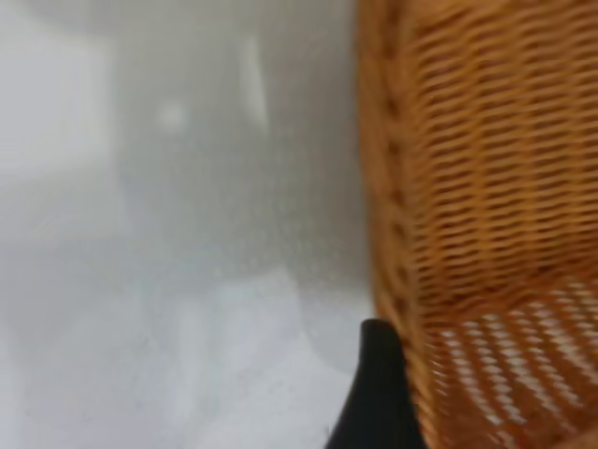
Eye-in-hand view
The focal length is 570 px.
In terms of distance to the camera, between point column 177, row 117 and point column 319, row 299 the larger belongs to point column 319, row 299.
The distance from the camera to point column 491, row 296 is 0.267m.
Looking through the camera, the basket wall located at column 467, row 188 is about 0.250m away.
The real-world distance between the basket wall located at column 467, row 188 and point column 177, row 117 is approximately 0.126m.
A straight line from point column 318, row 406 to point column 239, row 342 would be 0.056m long.
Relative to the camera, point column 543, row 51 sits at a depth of 0.238m.
